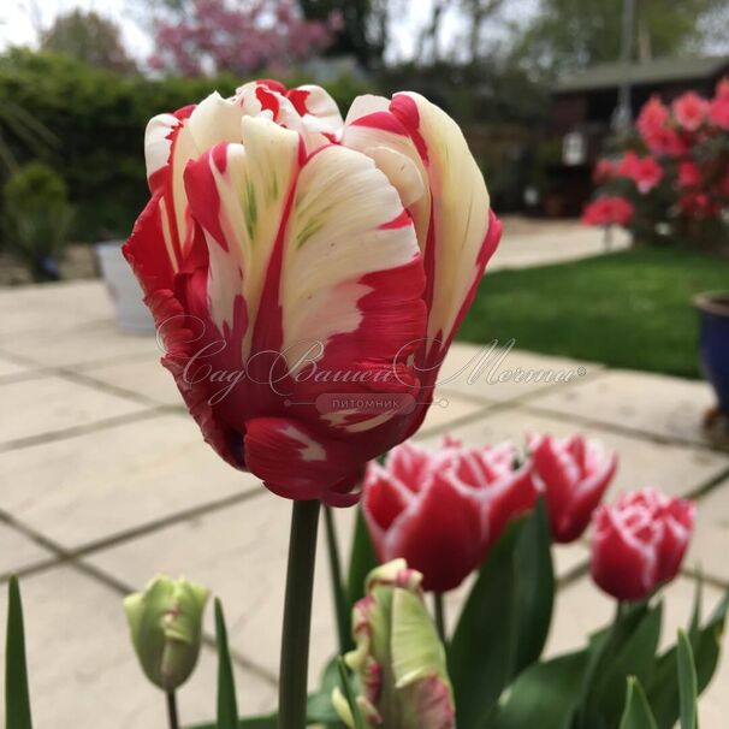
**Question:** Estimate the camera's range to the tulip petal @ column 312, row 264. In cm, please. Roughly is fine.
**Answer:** 29 cm

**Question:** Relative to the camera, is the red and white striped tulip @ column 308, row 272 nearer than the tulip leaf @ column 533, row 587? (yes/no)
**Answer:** yes

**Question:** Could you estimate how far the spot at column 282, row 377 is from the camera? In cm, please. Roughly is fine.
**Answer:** 30 cm

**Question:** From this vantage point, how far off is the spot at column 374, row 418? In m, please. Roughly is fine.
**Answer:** 0.30 m

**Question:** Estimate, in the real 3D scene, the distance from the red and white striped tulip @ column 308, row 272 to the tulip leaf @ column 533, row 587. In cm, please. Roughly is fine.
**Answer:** 27 cm

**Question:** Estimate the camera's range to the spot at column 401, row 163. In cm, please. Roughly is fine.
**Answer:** 29 cm

